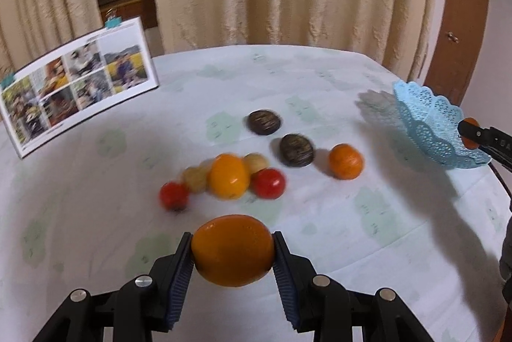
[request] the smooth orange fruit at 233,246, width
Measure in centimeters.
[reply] 3.8 centimeters
